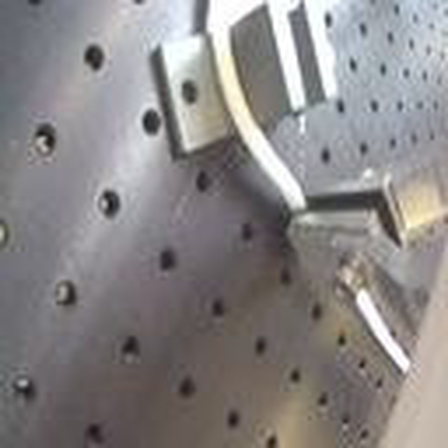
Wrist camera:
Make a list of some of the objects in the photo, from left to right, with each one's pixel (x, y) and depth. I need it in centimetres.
1. white curved tube: [257, 145], 13.5 cm
2. silver metal bracket: [285, 61], 11.7 cm
3. white curved tube: [365, 306], 18.3 cm

